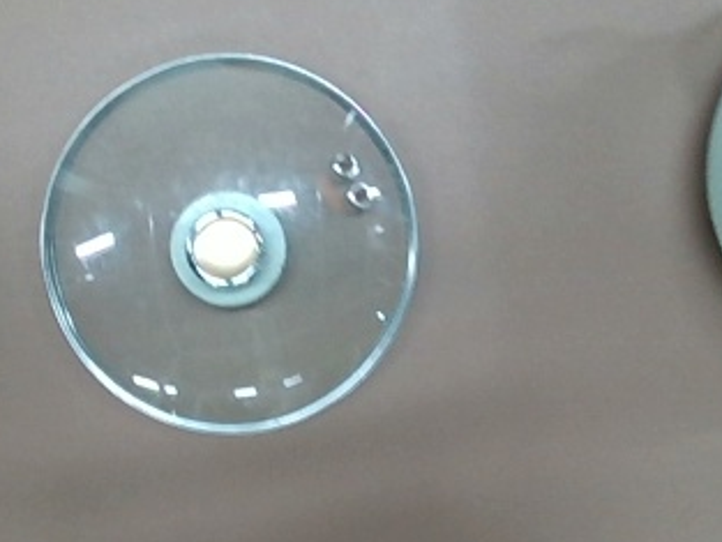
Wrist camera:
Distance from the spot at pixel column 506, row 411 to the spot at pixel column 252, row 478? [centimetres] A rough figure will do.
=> Estimated: 17 centimetres.
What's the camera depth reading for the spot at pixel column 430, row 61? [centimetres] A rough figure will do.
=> Its depth is about 58 centimetres.
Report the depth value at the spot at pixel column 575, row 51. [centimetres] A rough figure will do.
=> The spot at pixel column 575, row 51 sits about 59 centimetres away.
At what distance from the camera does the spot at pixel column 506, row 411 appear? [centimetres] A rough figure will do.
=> 59 centimetres or so.
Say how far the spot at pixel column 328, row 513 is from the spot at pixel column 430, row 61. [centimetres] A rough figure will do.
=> I'd say 30 centimetres.
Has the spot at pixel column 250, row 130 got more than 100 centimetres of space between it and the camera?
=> no
